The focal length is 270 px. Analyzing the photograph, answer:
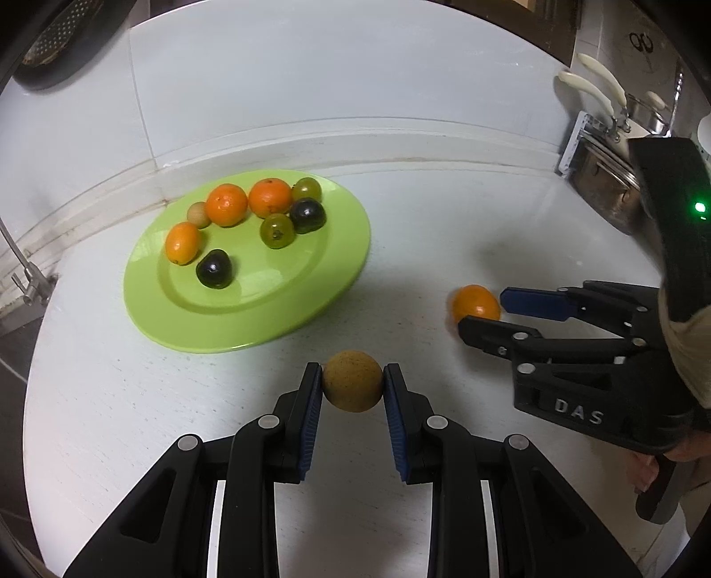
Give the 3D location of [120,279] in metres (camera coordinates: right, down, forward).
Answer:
(-0.227, -0.021, 0.196)

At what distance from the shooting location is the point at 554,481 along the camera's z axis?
44mm

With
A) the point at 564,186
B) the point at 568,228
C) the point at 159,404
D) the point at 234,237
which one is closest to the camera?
the point at 159,404

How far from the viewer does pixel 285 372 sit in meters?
0.157

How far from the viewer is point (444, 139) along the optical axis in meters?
0.326

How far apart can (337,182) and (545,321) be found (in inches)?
10.20

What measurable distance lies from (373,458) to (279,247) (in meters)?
0.168

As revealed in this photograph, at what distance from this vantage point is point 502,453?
62mm

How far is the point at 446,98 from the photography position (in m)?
0.284

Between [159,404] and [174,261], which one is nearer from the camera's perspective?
[159,404]

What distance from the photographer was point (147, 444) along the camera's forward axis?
117 mm

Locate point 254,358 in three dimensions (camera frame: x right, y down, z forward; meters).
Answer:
(-0.061, 0.035, 0.162)

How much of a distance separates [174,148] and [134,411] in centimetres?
28.5

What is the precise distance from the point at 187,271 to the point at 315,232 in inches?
4.49

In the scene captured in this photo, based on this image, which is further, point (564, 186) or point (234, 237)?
point (564, 186)

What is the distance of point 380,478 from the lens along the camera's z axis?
122 mm

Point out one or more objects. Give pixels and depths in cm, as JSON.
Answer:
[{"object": "small round brown fruit", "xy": [352, 386], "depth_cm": 10.2}, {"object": "white worktop", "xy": [133, 423], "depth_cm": 12.4}]

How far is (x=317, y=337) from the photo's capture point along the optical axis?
0.567 feet
